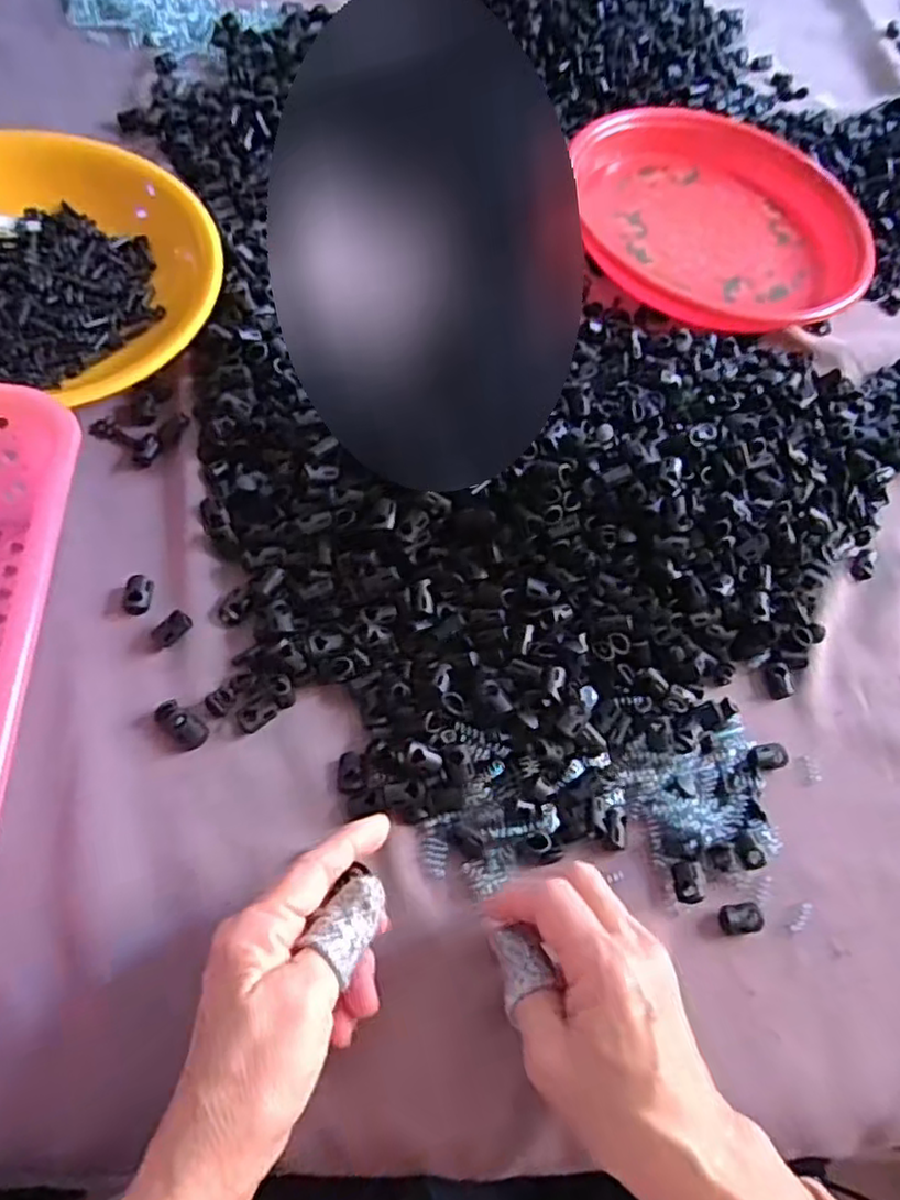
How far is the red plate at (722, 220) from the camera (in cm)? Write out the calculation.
Edge pixels: (580, 228), (871, 228)
Real size ≈ 23.8 cm
Apparent size = 871 - 580 = 291 px
Focal length ≈ 760 px
Depth = focal length × real size / apparent size = 760 × 23.8 / 291 = 62.2 cm
